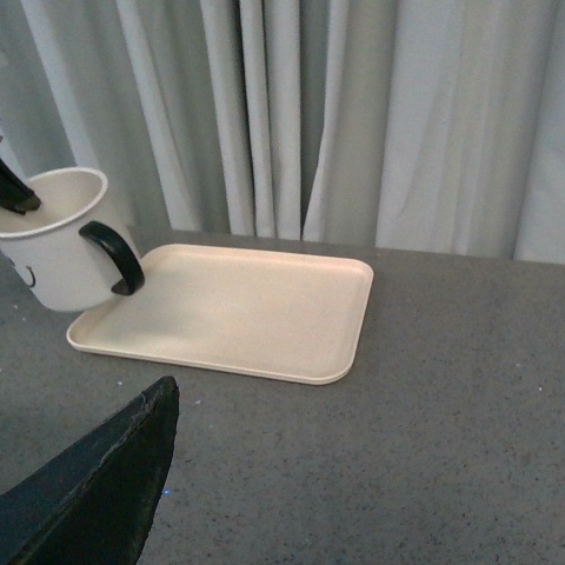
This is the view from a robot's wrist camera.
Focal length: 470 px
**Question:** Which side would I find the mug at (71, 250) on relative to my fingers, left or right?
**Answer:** left

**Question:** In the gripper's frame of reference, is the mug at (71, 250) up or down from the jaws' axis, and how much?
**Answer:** down: 9.5 centimetres

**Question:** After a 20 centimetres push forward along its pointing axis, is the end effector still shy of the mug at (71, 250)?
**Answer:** yes

